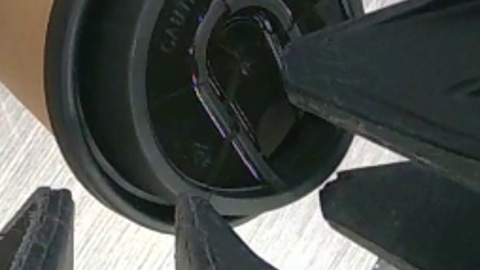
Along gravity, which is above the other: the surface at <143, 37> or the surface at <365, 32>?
the surface at <365, 32>

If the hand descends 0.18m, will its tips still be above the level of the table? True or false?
false

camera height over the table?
around 0.233m

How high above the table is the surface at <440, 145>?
around 0.165m

